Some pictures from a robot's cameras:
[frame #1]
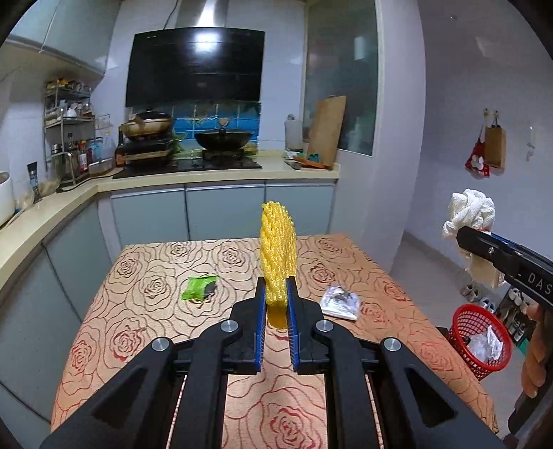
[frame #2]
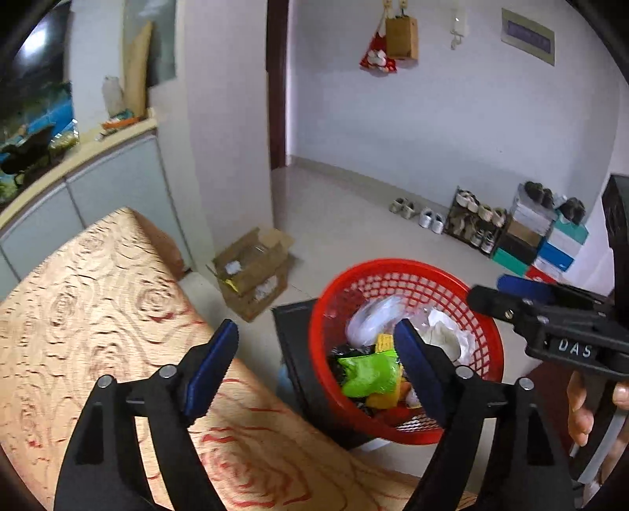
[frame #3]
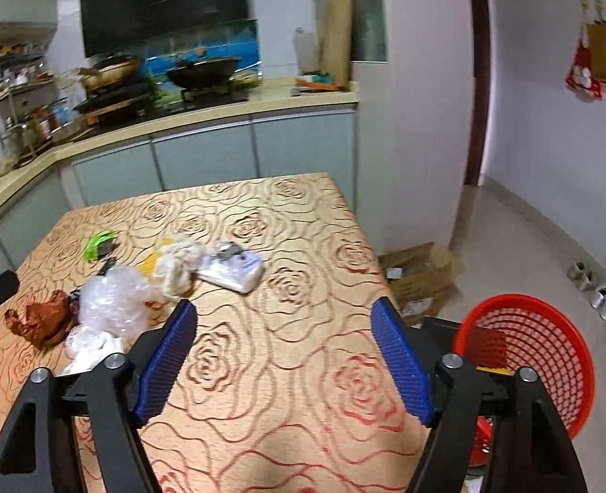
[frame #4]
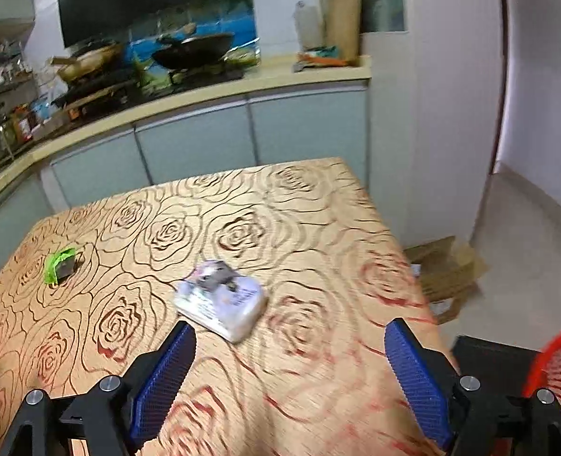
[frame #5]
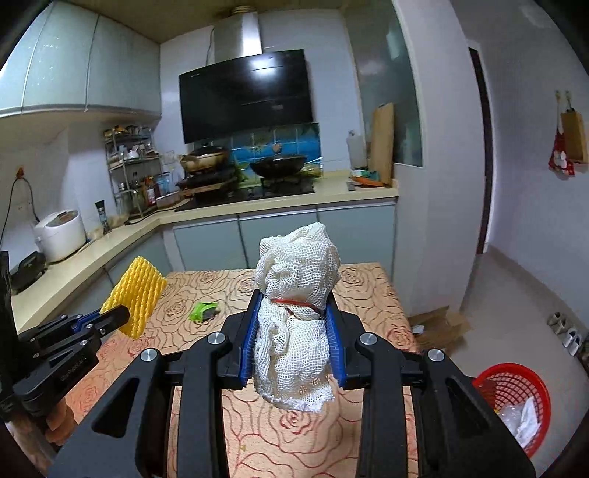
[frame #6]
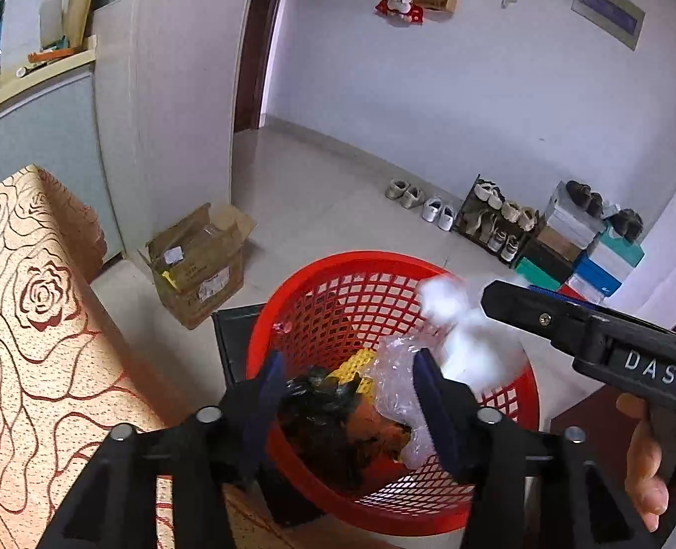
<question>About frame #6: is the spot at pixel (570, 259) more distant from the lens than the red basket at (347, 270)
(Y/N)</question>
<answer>Y</answer>
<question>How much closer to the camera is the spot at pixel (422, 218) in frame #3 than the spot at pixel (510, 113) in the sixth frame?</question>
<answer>0.259 m</answer>
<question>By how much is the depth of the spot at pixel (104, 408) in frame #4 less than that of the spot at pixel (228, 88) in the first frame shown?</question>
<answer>1.081 m</answer>
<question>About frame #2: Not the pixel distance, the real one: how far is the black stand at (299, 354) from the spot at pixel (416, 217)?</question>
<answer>about 1.488 m</answer>
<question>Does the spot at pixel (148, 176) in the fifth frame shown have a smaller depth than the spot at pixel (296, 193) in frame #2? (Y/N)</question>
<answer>Y</answer>
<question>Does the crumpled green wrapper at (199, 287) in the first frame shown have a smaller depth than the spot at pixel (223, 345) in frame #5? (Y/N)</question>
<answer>N</answer>
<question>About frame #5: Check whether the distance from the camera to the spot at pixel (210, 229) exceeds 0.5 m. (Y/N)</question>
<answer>Y</answer>
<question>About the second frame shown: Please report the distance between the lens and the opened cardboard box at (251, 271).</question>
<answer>about 0.860 m</answer>
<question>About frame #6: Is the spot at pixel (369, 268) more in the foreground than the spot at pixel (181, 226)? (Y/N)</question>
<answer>Y</answer>
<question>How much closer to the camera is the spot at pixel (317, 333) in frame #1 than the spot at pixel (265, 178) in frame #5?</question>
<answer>1.163 m</answer>
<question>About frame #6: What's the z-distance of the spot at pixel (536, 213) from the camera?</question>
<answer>about 1.415 m</answer>
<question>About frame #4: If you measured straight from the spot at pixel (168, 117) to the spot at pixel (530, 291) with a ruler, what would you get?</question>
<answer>about 1.550 m</answer>
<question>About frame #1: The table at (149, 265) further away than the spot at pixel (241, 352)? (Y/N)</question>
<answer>Y</answer>
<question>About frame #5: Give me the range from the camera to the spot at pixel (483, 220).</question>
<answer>about 1.586 m</answer>
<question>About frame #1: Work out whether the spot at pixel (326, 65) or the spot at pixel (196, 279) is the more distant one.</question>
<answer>the spot at pixel (326, 65)</answer>
